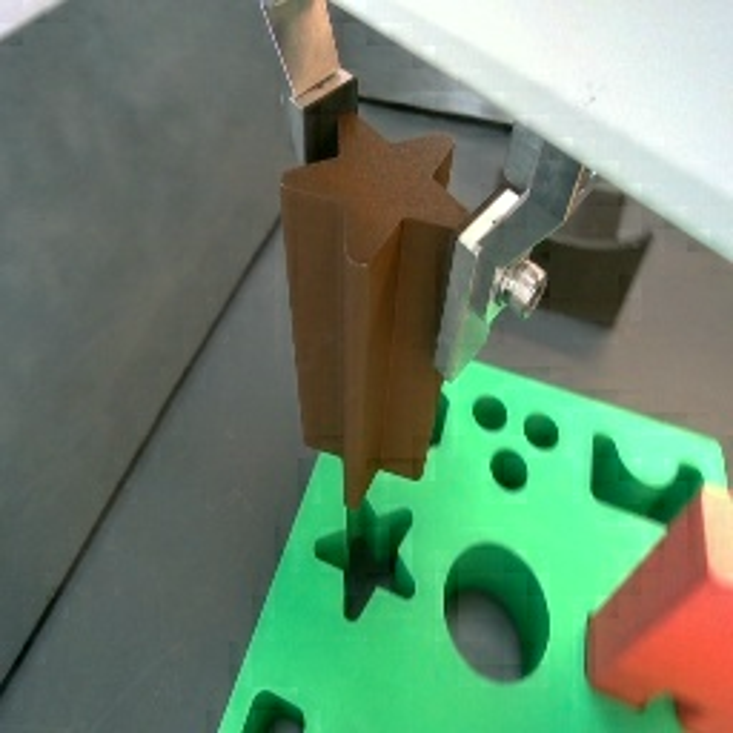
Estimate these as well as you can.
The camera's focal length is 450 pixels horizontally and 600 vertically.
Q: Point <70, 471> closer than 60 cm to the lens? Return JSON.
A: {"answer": true}
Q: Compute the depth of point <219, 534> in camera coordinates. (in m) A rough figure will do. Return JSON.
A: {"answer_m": 0.30}
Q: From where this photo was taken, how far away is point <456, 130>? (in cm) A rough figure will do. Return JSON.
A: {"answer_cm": 55}
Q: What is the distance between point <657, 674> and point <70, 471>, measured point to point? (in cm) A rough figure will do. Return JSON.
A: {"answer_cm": 34}
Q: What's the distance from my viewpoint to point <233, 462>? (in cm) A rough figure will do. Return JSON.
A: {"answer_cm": 33}
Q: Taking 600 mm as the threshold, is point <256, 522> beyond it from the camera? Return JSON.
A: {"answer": false}
